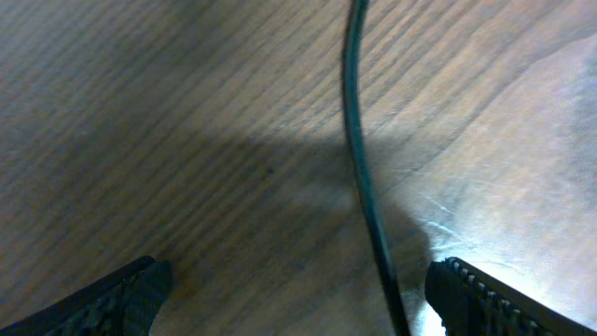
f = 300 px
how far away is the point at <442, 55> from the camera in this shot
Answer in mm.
104
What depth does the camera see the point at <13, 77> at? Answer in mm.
97
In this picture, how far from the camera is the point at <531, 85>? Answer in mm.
105
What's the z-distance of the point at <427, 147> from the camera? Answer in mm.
103
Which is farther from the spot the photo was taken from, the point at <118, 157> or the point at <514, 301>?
point at <118, 157>
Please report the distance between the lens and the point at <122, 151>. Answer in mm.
98
